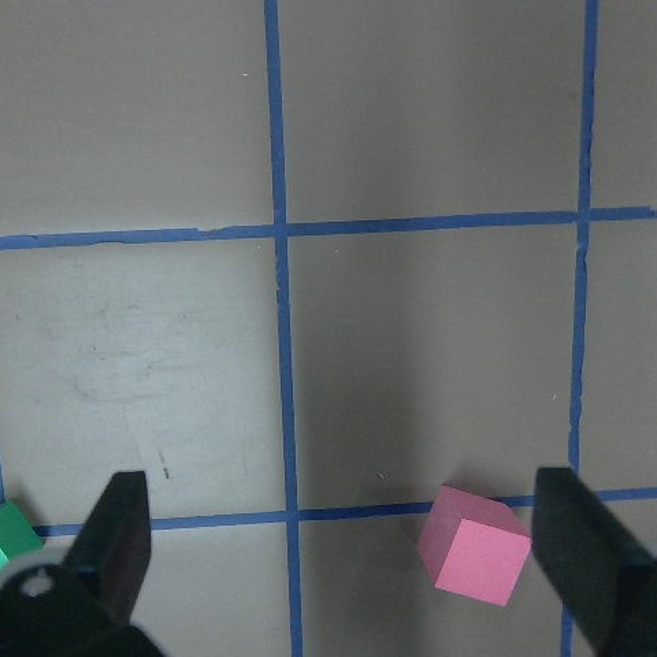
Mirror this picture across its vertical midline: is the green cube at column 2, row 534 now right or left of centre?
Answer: right
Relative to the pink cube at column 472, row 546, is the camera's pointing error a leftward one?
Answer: yes
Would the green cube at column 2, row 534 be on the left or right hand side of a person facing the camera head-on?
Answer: right
